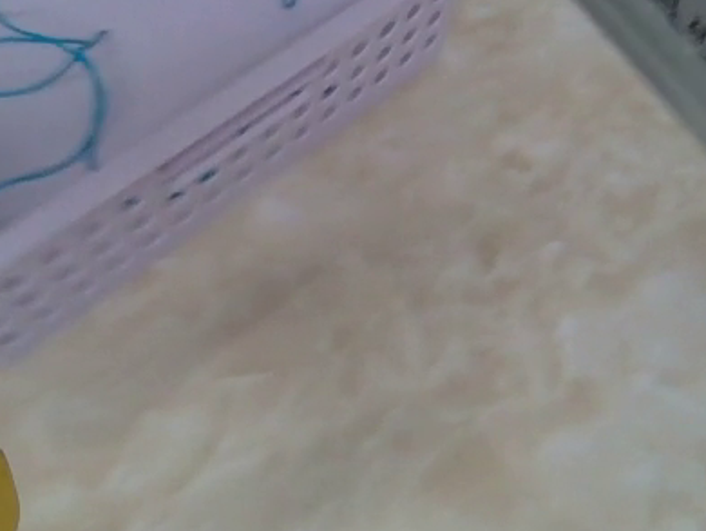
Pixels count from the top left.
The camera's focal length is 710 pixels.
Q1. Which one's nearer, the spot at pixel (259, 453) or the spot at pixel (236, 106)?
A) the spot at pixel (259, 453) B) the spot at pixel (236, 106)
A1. B)

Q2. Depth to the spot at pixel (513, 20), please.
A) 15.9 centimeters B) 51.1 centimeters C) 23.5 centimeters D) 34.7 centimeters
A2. D)

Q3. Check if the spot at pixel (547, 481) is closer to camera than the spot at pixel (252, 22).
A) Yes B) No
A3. A)

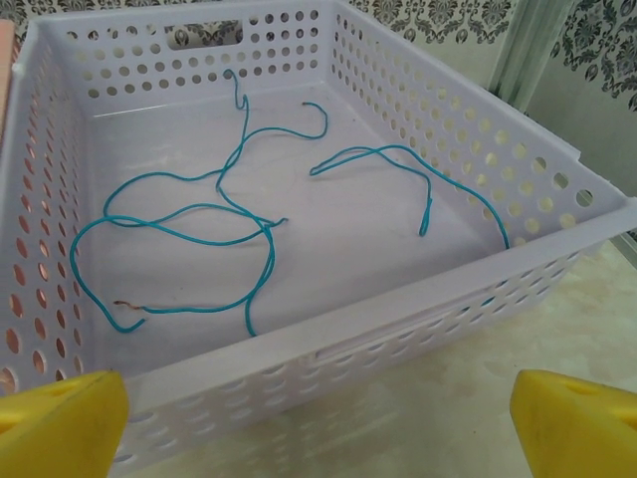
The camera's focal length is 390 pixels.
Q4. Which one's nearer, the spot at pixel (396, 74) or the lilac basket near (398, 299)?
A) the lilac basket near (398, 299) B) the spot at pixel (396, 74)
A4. A)

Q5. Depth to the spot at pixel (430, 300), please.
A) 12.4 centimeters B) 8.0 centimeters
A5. A)

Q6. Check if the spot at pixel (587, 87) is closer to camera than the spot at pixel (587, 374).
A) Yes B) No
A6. B)

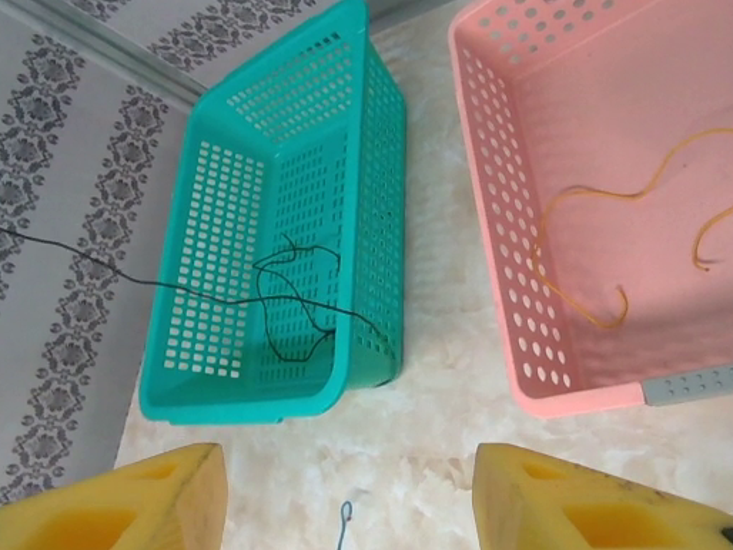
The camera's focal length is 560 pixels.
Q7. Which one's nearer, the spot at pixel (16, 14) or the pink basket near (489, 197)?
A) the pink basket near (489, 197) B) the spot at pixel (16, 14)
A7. A)

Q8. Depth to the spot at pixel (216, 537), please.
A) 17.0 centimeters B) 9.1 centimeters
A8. B)

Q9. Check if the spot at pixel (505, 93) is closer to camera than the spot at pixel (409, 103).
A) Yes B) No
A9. A)

